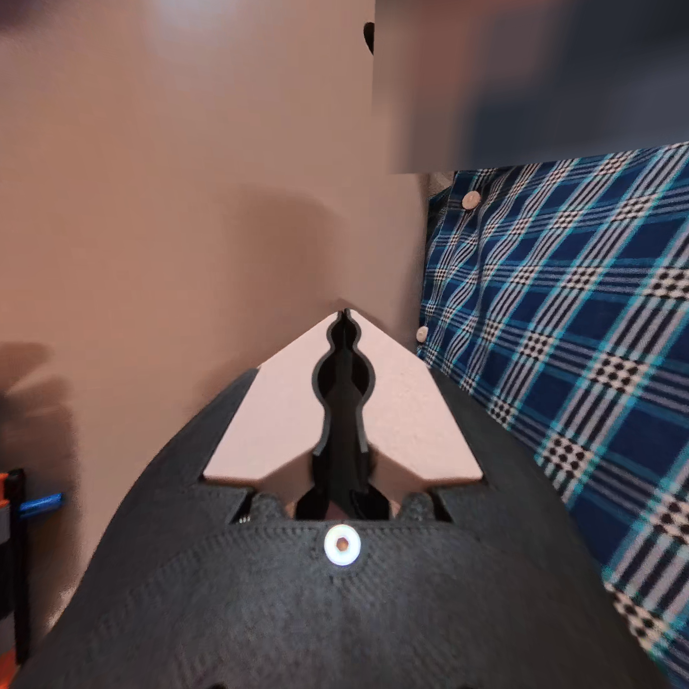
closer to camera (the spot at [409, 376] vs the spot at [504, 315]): The spot at [409, 376]
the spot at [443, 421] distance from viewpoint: 77 mm
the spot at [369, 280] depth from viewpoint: 172 mm
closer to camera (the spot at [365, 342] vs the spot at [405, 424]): The spot at [405, 424]
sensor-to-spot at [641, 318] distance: 84 mm
